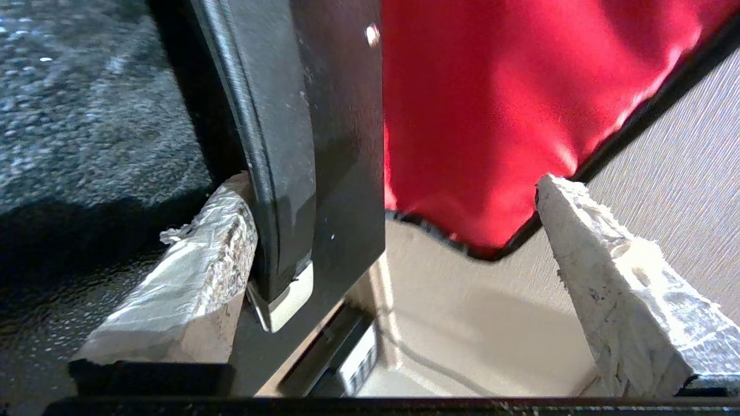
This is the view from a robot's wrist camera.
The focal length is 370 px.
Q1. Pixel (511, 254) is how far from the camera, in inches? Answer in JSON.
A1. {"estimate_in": 13.2}

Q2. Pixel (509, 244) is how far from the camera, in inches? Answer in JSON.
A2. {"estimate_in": 12.6}

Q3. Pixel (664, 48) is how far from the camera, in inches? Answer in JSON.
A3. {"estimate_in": 6.6}

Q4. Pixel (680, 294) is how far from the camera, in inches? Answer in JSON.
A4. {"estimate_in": 3.0}

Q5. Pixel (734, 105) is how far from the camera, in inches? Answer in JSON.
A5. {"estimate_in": 6.9}

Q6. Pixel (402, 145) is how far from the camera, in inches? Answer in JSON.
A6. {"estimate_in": 12.0}

